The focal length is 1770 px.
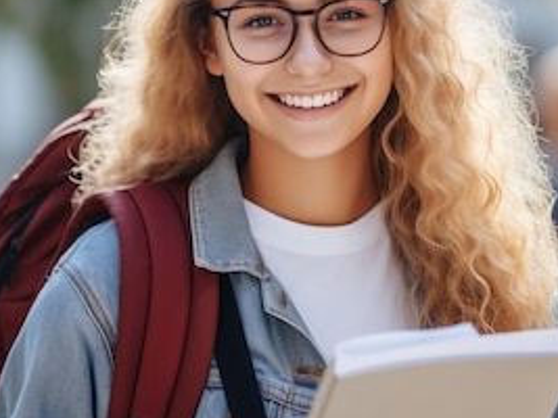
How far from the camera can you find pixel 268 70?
2.49 metres

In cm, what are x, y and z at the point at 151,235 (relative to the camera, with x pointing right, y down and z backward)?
(-17, 4, -242)

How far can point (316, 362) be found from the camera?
250 centimetres

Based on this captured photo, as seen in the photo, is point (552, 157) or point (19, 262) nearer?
point (19, 262)

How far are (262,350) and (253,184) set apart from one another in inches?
11.6

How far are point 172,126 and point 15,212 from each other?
0.89 feet

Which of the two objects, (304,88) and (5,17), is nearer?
(304,88)

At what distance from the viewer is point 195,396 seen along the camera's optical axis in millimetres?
2354

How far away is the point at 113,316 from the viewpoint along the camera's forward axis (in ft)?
7.70

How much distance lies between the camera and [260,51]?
8.19ft

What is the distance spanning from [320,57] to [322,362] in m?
0.43

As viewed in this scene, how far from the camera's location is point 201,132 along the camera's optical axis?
2.66 m

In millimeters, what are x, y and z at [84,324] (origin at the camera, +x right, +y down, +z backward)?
(-255, 152, -2329)

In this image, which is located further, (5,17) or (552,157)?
(5,17)

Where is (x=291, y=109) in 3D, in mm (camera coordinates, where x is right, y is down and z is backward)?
(18, -142, -2520)

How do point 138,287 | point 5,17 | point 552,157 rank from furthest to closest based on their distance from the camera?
point 5,17 > point 552,157 > point 138,287

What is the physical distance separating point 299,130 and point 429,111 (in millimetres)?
258

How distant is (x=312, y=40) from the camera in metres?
2.47

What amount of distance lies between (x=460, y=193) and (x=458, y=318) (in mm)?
205

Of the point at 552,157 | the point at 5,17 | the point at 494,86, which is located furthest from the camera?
the point at 5,17

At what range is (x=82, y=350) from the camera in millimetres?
2327

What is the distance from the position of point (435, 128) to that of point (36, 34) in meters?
22.0

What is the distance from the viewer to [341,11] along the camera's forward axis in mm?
2512
